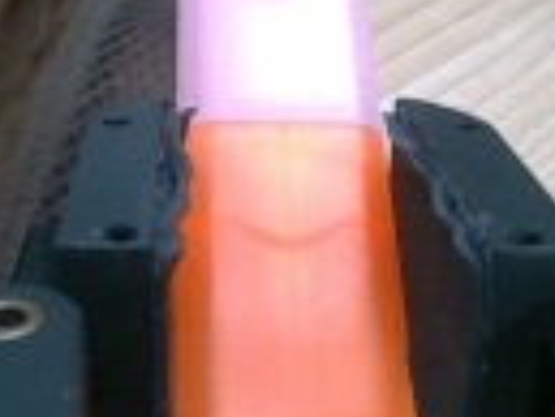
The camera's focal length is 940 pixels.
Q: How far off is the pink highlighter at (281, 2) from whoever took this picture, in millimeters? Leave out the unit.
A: 124
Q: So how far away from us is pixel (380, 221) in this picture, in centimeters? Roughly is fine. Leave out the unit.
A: 10
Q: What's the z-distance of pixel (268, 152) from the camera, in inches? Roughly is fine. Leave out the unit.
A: 4
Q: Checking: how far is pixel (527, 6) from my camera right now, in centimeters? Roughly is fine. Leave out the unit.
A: 34
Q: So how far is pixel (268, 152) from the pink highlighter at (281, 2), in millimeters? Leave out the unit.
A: 27
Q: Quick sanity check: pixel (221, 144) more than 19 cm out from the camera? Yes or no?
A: No.
